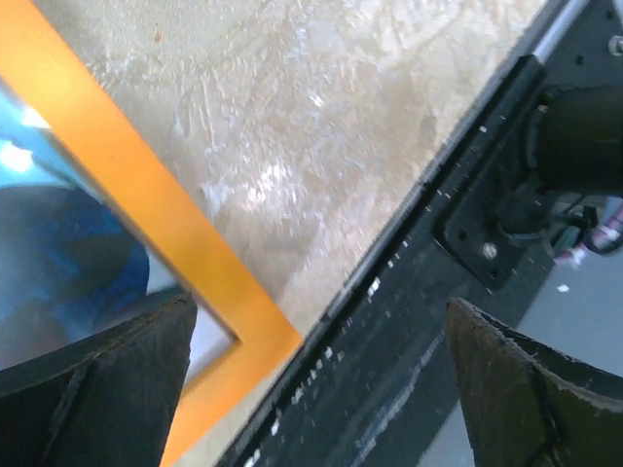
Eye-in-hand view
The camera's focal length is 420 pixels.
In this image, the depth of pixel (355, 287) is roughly 8.7 inches.
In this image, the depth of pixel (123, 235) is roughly 6.1 inches.
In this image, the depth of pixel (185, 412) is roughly 6.9 inches.
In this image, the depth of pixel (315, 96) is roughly 7.5 inches.
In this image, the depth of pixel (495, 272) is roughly 10.1 inches.
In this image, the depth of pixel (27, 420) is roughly 2.8 inches.
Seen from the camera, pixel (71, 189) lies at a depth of 5.7 inches.
